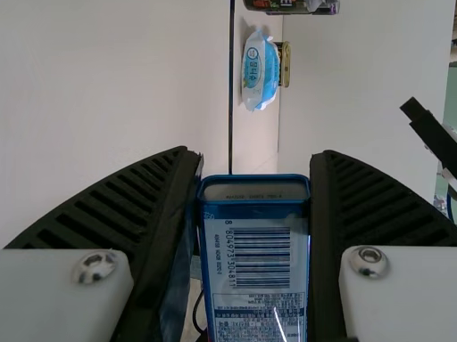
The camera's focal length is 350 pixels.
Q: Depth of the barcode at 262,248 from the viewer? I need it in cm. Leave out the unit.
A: 11.1
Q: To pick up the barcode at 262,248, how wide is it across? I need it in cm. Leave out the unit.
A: 1.8
